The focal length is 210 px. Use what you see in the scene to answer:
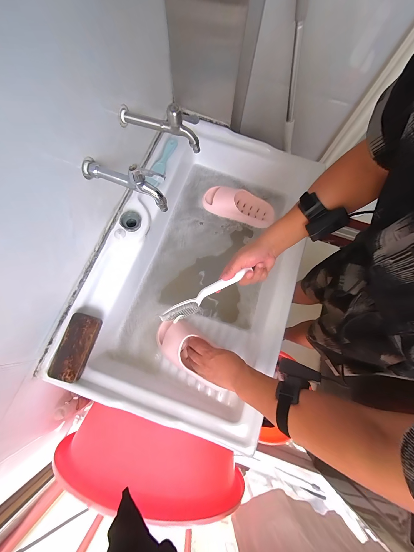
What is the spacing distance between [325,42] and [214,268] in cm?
83.3

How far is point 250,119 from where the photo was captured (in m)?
0.764

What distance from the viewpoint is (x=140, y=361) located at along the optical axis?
58.1cm

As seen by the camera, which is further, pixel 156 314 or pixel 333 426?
pixel 156 314

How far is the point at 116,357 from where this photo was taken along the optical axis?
1.874 ft

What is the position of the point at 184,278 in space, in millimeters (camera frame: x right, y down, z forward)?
(-70, 8, 647)

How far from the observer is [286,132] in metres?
0.794

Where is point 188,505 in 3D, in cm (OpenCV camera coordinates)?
(-4.4, 54.3, 49.9)

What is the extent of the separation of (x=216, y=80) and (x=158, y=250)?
61.1cm

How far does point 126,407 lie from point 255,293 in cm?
42.1

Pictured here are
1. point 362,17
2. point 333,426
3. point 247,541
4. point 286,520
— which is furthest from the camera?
point 362,17

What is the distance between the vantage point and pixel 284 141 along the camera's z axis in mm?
827

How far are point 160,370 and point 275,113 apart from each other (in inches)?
37.35

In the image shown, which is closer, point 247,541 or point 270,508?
point 247,541

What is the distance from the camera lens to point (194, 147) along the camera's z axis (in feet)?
1.544

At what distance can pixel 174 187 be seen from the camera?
29.09 inches

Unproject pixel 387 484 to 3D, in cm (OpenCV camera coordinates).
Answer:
(19.0, 21.9, 22.2)

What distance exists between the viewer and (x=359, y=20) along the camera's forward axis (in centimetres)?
67.8

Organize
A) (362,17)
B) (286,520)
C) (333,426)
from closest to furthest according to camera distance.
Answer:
(333,426) → (286,520) → (362,17)

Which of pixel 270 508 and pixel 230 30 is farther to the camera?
pixel 230 30

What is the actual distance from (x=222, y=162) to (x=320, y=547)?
3.297ft

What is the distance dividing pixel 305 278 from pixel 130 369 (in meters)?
0.798

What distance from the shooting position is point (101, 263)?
531 millimetres
